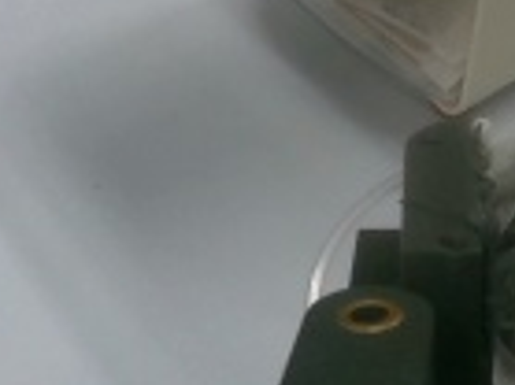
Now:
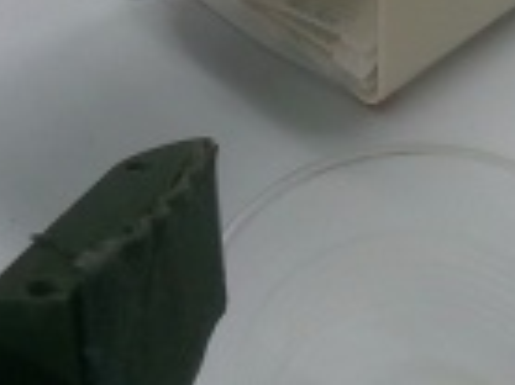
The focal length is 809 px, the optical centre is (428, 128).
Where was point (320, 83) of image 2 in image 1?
[397, 88]
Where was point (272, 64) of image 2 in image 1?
[352, 65]
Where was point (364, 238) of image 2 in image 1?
hidden
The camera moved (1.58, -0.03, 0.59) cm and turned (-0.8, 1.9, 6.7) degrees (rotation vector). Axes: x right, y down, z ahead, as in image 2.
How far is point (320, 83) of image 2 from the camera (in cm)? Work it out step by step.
Same point in image 1: (397, 88)
Lens distortion: small
Without the rotation = (397, 88) rotated by (0.8, -1.9, -6.7) degrees = (365, 82)
Shift in x = 365 - 320 = 45 px
Pixels from centre = 365 - 428 = -63 px
Depth = (focal length × move right - pixels from centre × move ahead) / shift = (809 × 1.58 - (-63) × 0.59) / 45 = (1278.22 - (-37.17)) / 45 = 1315.39 / 45 = 29.2 cm
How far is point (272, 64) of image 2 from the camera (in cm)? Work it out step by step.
Same point in image 1: (352, 65)
Lens distortion: small
Without the rotation = (352, 65) rotated by (0.8, -1.9, -6.7) degrees = (317, 64)
Shift in x = 317 - 272 = 45 px
Pixels from centre = 317 - 428 = -111 px
Depth = (focal length × move right - pixels from centre × move ahead) / shift = (809 × 1.58 - (-111) × 0.59) / 45 = (1278.22 - (-65.49)) / 45 = 1343.71 / 45 = 29.9 cm
